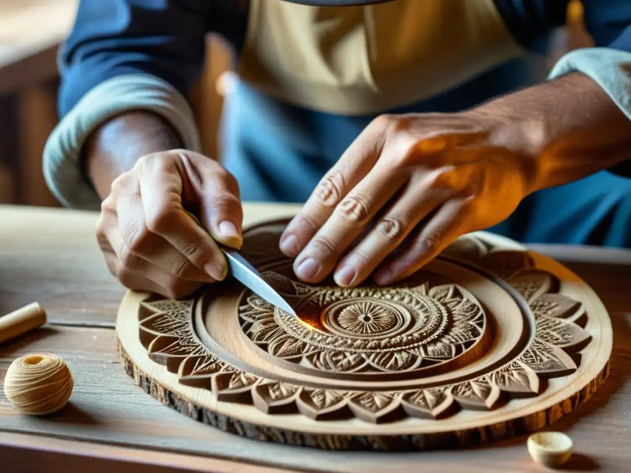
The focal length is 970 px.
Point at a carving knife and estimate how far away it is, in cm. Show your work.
Position in the image: (251, 276)
Endpoints: (187, 212), (297, 315)
Apparent size = sqrt((297 - 187)**2 + (315 - 212)**2) = 151 px
True size ~ 10.8 cm
Distance from the camera = focal length * true size / apparent size = 970 * 10.8 / 151 = 69.4 cm
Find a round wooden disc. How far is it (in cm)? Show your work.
Position in the image: (377, 349)
Endpoints: (124, 357), (608, 342)
Apparent size = sqrt((608 - 124)**2 + (357 - 342)**2) = 484 px
True size ~ 32.2 cm
Distance from the camera = focal length * true size / apparent size = 970 * 32.2 / 484 = 64.5 cm
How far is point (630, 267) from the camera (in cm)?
84.3
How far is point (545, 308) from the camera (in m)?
0.70
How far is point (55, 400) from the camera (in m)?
0.61
